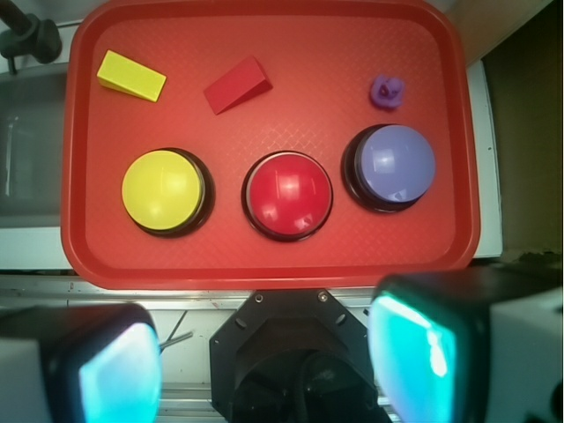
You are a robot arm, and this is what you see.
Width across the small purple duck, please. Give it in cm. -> 3.1
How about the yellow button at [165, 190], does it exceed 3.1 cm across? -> Yes
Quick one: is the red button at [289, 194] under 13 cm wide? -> Yes
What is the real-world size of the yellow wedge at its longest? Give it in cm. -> 6.1
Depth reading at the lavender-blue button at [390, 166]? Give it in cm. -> 26.1
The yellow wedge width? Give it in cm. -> 3.2
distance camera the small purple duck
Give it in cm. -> 27.9
